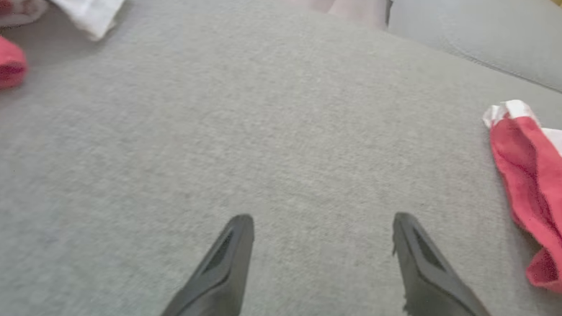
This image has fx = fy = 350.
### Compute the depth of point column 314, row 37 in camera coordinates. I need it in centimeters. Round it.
31

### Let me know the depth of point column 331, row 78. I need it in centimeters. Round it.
25

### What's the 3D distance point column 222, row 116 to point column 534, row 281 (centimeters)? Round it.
17

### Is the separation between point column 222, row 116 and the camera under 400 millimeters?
yes

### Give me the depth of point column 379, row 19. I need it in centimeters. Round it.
171

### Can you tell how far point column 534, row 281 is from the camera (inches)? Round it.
5

